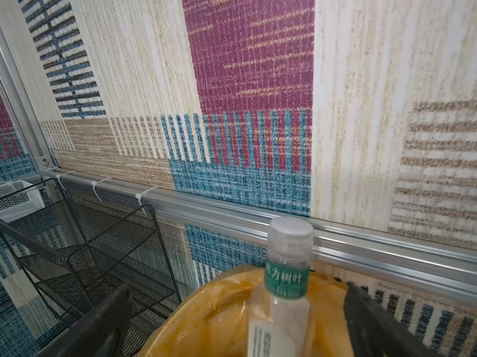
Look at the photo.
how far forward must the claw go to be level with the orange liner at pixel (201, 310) Approx. 10.9 centimeters.
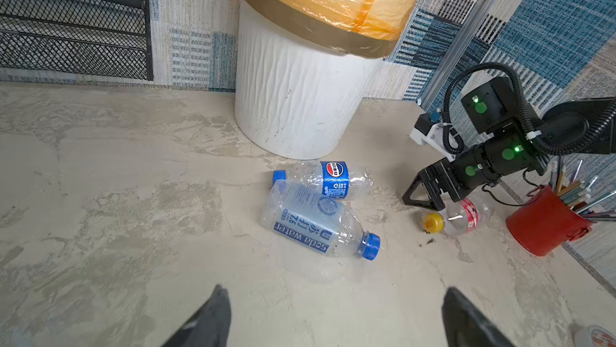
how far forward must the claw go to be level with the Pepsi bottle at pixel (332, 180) Approx. 26.8 centimeters.
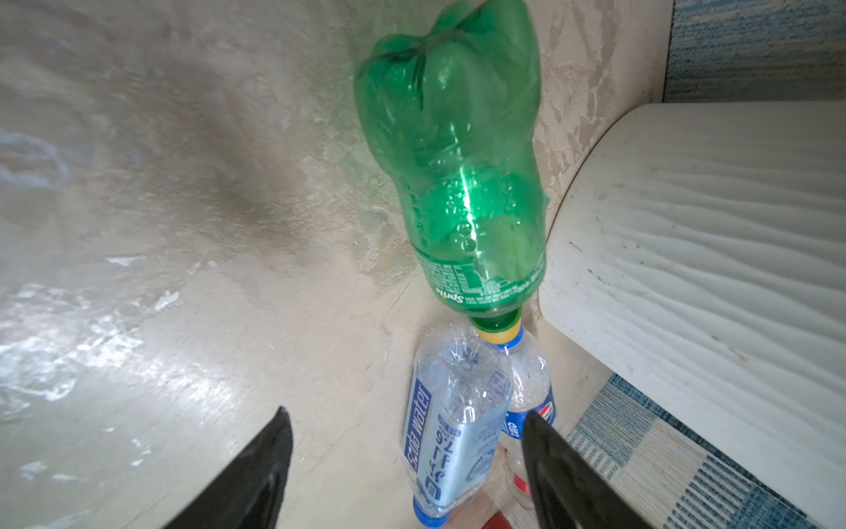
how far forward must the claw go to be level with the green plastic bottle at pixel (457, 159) Approx. 3.2 centimeters.
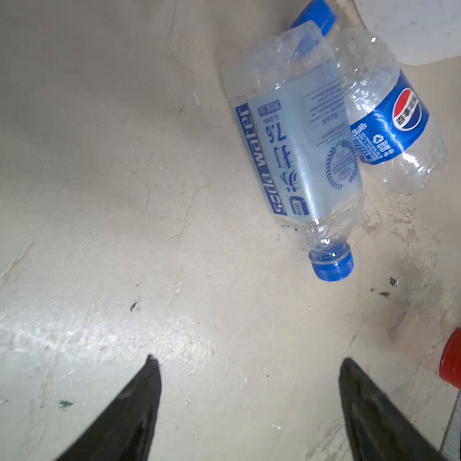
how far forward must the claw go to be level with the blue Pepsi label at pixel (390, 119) Approx. 12.9 centimeters.
